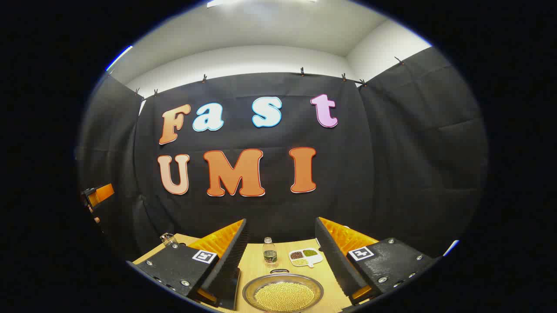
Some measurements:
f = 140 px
**Say the depth of the spot at pixel (182, 233). A rough figure will do.**
Approx. 70 cm.

**Compute the depth of the spot at pixel (291, 158) in camera coordinates. A rough figure will do.**
Approx. 82 cm.

**Tell me the distance from the viewpoint to the spot at pixel (355, 103). A rough figure will do.**
Approx. 91 cm.

**Tell me how far it is between the spot at pixel (323, 83) and the spot at pixel (268, 154). A rough figure will do.**
Approx. 77 cm.

**How far apart, point to point, are the spot at pixel (291, 158) and the spot at pixel (182, 233)? A rough figure will do.**
Approx. 100 cm.

**Camera distance of the spot at pixel (291, 76)? A rough figure will do.**
Approx. 88 cm.

**Estimate the distance between the camera and the spot at pixel (268, 154). A rough figure will do.**
Approx. 80 cm.

**Now find how far the spot at pixel (291, 76) is from the spot at pixel (370, 143). A rough figure will do.**
Approx. 83 cm.

